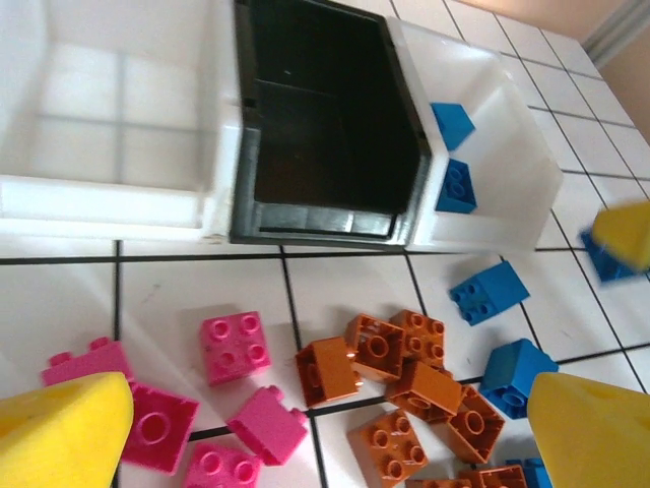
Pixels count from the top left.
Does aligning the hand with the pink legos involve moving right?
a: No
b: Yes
a
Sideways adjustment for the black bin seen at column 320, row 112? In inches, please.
left by 0.2 inches
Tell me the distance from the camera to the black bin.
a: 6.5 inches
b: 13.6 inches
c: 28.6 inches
b
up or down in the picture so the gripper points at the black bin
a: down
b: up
b
